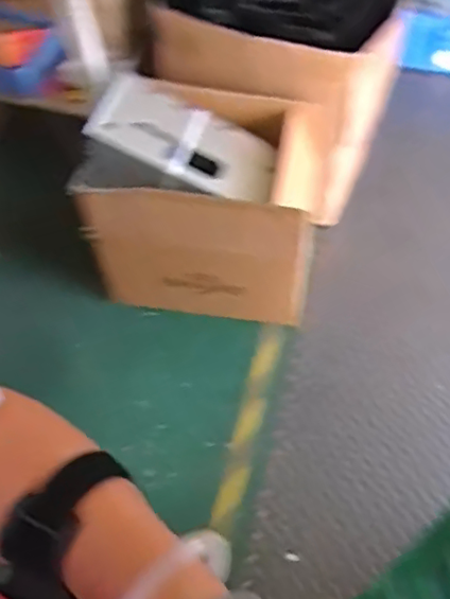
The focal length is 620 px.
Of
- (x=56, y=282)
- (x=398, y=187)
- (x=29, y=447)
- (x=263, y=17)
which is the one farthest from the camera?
(x=398, y=187)

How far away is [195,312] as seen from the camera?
153.3cm

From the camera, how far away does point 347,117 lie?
143.4 centimetres

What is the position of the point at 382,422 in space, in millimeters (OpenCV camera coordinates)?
(359, 281, 1381)

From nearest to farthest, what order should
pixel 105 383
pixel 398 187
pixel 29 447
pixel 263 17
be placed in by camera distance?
pixel 29 447, pixel 263 17, pixel 105 383, pixel 398 187

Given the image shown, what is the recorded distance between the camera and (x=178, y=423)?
1403mm

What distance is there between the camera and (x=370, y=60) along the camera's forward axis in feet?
4.536

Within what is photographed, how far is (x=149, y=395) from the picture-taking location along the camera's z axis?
1.429 meters

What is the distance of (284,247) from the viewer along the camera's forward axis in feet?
4.303

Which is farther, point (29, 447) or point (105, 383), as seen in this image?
point (105, 383)

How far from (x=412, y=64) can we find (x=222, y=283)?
3.527ft

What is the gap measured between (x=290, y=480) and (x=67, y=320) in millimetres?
644

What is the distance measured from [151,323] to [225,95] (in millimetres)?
554

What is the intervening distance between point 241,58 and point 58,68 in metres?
0.400

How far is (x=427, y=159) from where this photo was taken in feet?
6.543

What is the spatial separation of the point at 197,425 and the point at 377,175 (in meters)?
1.081

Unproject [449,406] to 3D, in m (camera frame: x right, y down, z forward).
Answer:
(0.505, 0.241, 1.351)

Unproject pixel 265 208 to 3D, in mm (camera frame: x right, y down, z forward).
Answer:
(82, -176, 1214)

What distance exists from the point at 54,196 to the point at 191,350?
20.48 inches

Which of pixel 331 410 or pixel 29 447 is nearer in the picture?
pixel 29 447

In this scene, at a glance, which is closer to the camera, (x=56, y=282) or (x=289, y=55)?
(x=289, y=55)

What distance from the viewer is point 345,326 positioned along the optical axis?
1.520 m

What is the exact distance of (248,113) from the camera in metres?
1.383
